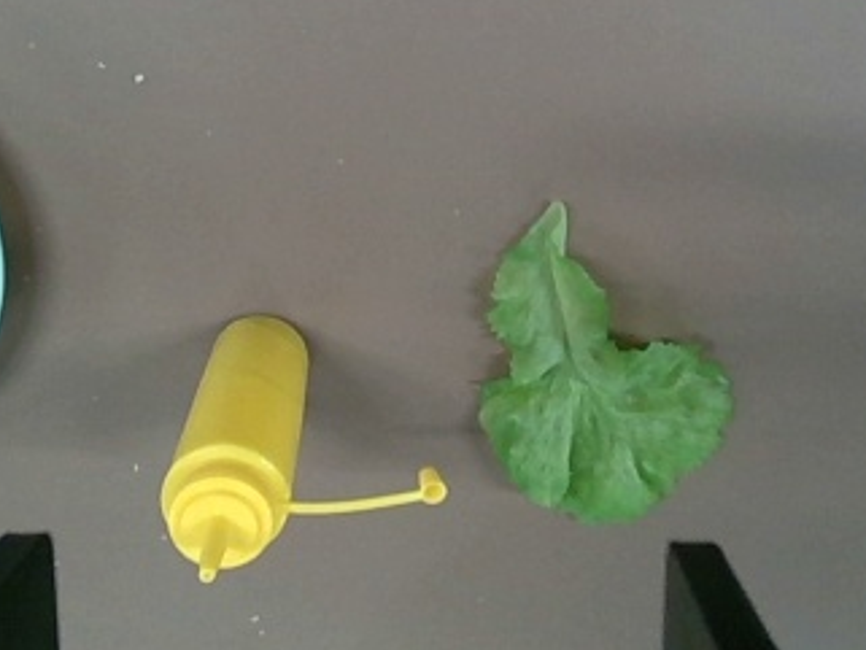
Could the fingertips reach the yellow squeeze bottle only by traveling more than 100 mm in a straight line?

yes

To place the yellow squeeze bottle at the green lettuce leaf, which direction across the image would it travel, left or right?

right

